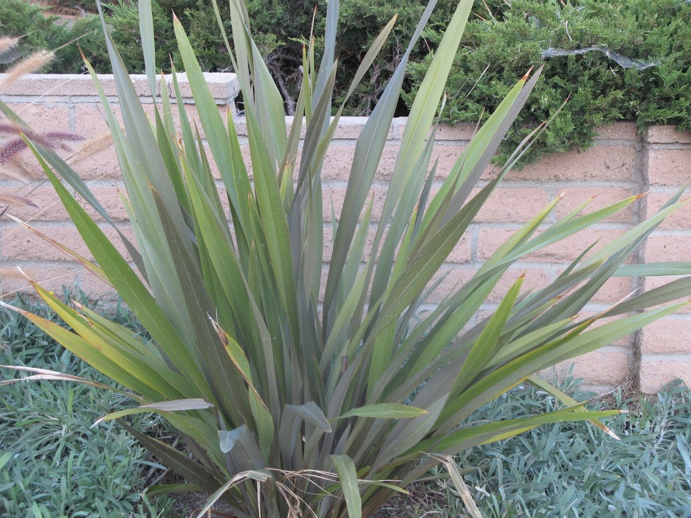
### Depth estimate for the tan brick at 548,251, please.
Approximately 2.3 m.

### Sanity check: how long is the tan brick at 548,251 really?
Approximately 0.4 m.

